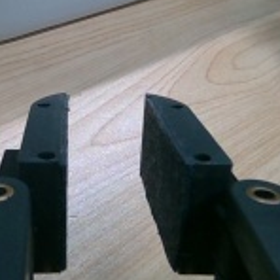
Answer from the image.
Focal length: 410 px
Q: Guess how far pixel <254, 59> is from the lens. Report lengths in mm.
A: Pixel <254, 59> sits about 231 mm away.
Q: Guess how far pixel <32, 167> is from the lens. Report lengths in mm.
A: Pixel <32, 167> sits about 71 mm away.
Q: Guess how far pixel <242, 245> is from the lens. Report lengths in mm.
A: Pixel <242, 245> sits about 68 mm away.
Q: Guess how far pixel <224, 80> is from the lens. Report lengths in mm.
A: Pixel <224, 80> sits about 212 mm away.
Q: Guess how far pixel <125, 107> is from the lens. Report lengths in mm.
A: Pixel <125, 107> sits about 181 mm away.
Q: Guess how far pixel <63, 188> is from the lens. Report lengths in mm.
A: Pixel <63, 188> sits about 73 mm away.
